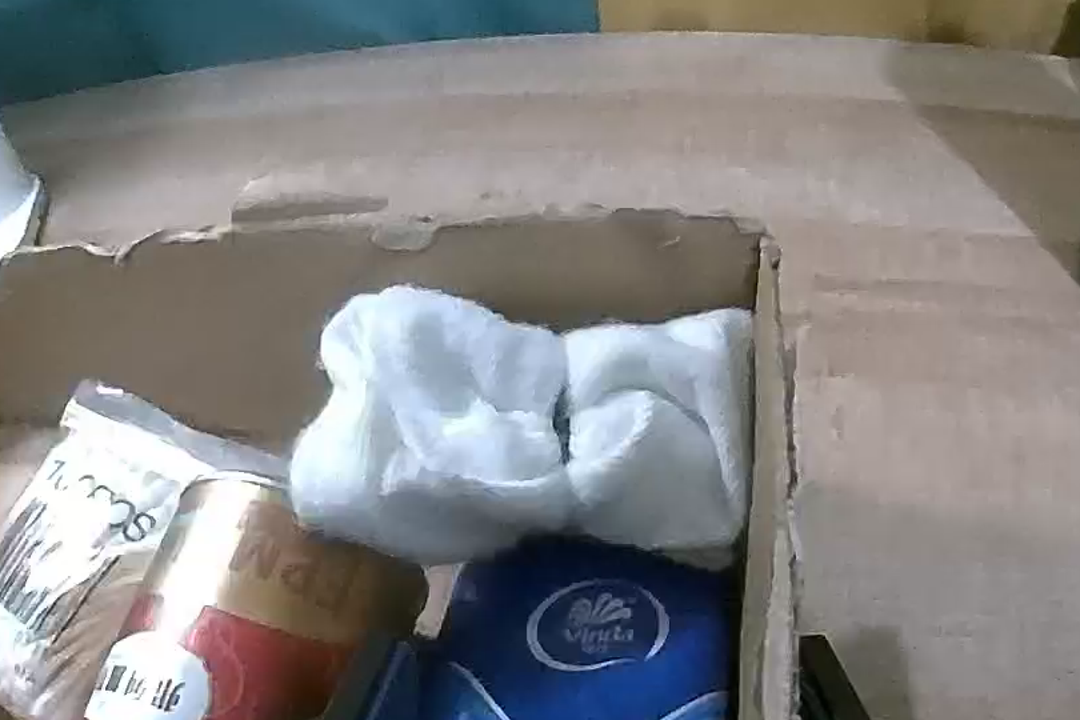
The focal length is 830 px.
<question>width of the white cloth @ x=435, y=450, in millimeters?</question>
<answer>45mm</answer>
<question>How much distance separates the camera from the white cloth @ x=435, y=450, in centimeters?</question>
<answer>14.3cm</answer>
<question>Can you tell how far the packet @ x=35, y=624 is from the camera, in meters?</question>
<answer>0.146m</answer>
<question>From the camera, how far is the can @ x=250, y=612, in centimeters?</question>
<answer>12.5cm</answer>
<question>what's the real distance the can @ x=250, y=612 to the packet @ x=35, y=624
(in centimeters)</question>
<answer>6.9cm</answer>
